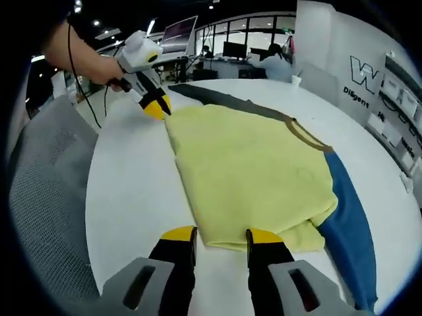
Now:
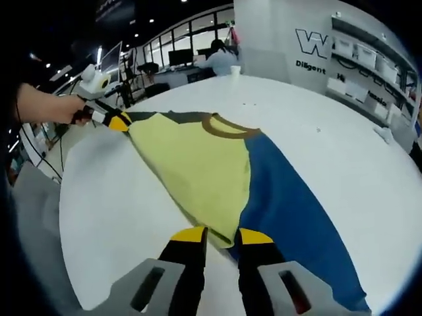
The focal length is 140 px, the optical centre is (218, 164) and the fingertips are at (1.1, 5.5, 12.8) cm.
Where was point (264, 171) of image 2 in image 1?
[339, 185]
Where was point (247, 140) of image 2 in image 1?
[326, 154]
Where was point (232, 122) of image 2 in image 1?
[309, 132]
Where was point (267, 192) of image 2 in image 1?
[342, 202]
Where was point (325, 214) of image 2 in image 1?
[369, 231]
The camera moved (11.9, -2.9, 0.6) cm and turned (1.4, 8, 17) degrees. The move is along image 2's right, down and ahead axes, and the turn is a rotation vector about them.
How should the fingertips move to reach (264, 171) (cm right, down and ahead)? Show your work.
In image 1: (339, 185)
Lens distortion: too large to triangulate
Depth by eye ≈ 19.1 cm
Right of the camera = (x - centre x) · depth / focal length = (264 - 218) · 19.1 / 140 = 6.3 cm
Down from the camera = (y - centre y) · depth / focal length = (171 - 164) · 19.1 / 140 = 1.0 cm
From the fingertips = (right, down, depth) - fingertips = (6.3, 1.0, 19.1) - (1.1, 5.5, 12.8) = (5.2, -4.5, 6.3) cm
Between the fingers? no
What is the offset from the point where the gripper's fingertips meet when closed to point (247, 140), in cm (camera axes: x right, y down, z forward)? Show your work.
In image 1: (326, 154)
Lens distortion: too large to triangulate
Depth by eye ≈ 24.5 cm
Right of the camera ≈ 5.1 cm
Down from the camera ≈ -4.4 cm
From the fingertips = (right, down, depth) - fingertips = (5.1, -4.4, 24.5) - (1.1, 5.5, 12.8) = (4.0, -9.9, 11.7) cm
Between the fingers? no
